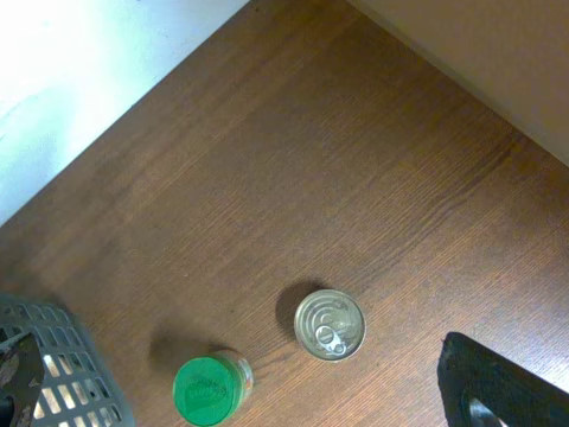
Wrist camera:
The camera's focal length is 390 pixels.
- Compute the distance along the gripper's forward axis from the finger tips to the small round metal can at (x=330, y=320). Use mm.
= 260
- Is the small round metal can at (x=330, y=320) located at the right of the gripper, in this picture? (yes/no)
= Yes.
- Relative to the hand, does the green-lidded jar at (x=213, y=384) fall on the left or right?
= left
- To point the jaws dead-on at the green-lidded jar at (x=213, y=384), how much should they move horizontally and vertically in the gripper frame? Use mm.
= 30 left and 242 down
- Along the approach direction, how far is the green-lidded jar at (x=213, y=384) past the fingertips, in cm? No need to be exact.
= 20
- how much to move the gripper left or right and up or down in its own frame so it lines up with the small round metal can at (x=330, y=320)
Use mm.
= 93 right and 210 down
